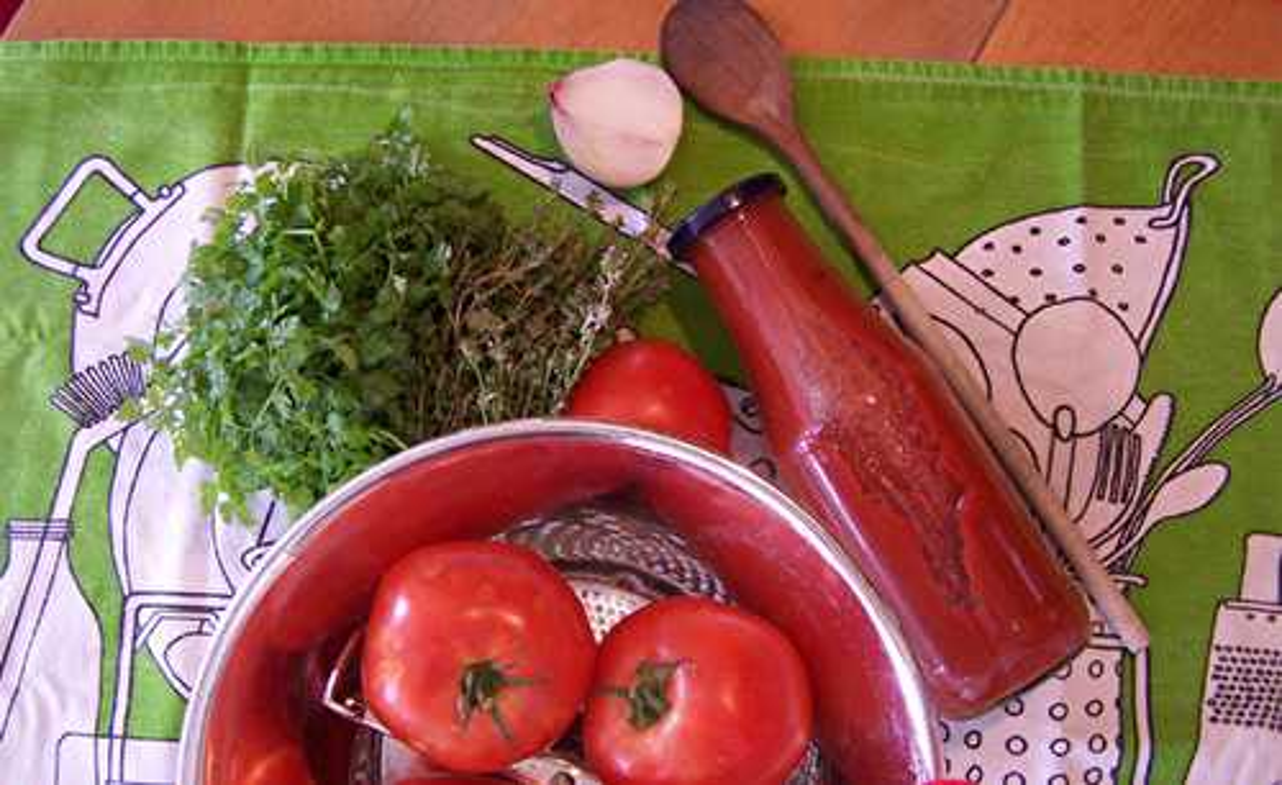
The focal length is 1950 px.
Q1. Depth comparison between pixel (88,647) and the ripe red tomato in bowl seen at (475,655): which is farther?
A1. That would be pixel (88,647).

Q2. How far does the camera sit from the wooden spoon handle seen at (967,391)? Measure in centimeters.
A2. The wooden spoon handle seen at (967,391) sits about 79.6 centimeters away.

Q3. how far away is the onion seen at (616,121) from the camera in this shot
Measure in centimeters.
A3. Depth: 79.3 centimeters.

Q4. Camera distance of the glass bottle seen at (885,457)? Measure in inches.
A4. Looks like 29.8 inches.

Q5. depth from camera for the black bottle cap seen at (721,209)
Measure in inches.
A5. Around 29.7 inches.

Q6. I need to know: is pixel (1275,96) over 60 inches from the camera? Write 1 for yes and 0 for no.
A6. 0

